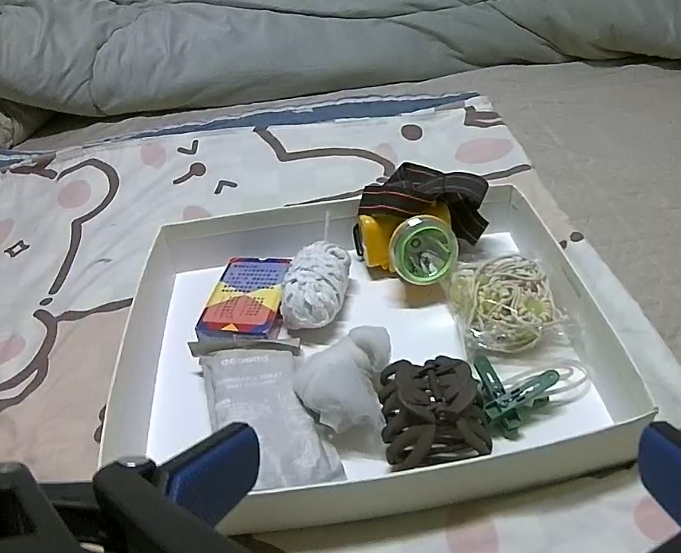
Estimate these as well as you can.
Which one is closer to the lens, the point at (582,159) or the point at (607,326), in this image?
the point at (607,326)
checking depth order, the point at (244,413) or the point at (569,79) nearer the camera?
the point at (244,413)
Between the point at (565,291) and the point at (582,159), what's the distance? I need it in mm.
~286mm
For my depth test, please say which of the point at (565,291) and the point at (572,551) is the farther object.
the point at (565,291)
